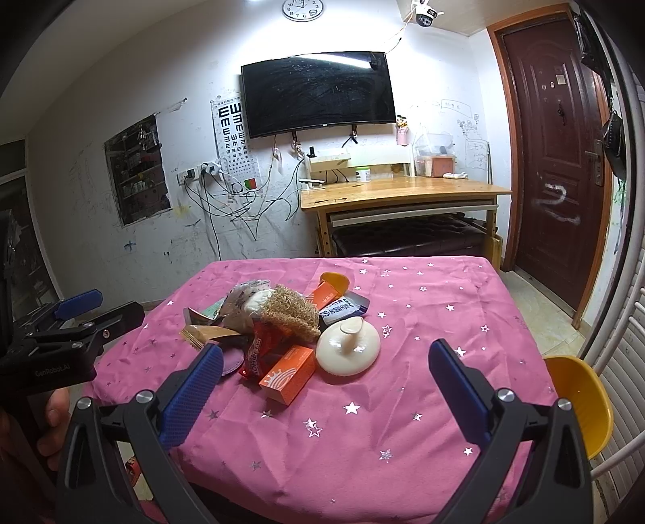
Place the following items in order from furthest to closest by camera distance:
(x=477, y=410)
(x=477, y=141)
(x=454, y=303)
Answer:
(x=477, y=141), (x=454, y=303), (x=477, y=410)

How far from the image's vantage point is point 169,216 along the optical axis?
157.4cm

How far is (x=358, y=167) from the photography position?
150.8 cm

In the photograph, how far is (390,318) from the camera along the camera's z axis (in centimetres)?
28.8

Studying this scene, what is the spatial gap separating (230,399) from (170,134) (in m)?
1.864

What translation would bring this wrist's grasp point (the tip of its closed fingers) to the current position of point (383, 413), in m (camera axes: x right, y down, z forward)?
(0.048, 0.078, 0.046)

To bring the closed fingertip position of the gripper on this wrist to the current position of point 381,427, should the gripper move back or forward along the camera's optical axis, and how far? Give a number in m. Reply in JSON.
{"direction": "forward", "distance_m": 0.035}

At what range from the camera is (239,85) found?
122.6cm

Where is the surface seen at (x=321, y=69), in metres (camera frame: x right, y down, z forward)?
(-0.017, -1.310, 1.179)

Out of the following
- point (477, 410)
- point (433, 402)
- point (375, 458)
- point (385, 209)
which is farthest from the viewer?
point (385, 209)

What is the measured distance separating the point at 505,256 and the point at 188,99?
2.726m

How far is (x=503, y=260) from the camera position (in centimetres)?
168.3

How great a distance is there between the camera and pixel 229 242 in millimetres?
1707

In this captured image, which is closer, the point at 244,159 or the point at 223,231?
the point at 244,159

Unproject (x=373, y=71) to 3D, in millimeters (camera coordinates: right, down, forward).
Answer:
(325, -1337, 1198)

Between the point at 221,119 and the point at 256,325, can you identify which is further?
the point at 221,119

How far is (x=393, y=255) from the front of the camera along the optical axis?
3.804 ft

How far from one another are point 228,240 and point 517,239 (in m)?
2.269

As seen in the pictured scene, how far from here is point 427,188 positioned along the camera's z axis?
1107 mm

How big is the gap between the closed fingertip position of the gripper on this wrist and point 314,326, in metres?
0.119

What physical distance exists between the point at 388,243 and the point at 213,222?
3.972 ft

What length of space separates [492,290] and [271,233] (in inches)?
61.75

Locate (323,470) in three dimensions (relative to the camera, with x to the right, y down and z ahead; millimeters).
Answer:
(0, 140, 137)

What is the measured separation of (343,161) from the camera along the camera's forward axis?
1499 mm

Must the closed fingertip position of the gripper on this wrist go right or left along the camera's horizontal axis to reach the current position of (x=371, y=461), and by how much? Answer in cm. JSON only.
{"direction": "right", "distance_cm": 3.3}

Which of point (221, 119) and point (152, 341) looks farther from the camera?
point (221, 119)

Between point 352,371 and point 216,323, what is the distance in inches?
7.63
